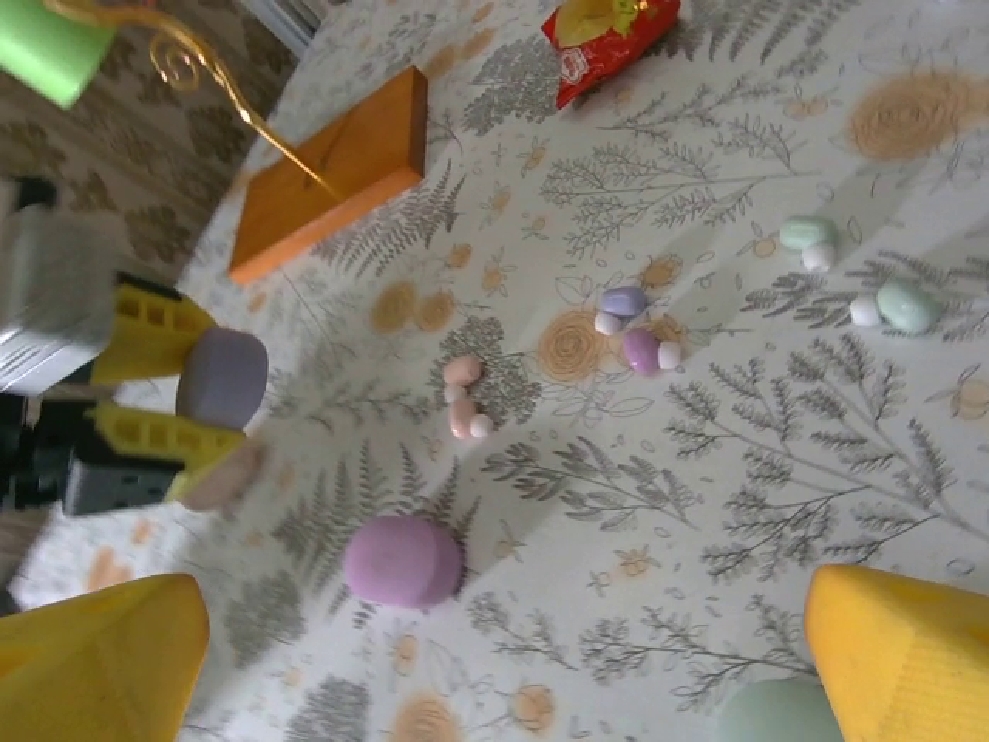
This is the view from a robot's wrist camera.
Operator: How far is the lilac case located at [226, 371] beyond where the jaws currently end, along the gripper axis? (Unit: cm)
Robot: Something like 15.2 centimeters.
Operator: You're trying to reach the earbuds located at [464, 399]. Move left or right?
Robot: I'm going with left.
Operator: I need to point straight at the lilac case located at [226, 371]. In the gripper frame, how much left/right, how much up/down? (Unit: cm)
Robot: It's 11.1 centimeters to the left and 3.2 centimeters down.
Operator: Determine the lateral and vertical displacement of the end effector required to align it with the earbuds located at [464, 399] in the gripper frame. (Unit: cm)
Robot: To center the earbuds located at [464, 399] on the tool axis, the gripper moves 1.8 centimeters to the left and 7.5 centimeters down.
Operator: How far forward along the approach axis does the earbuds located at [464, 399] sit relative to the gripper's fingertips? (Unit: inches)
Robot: 8.3 inches or so.
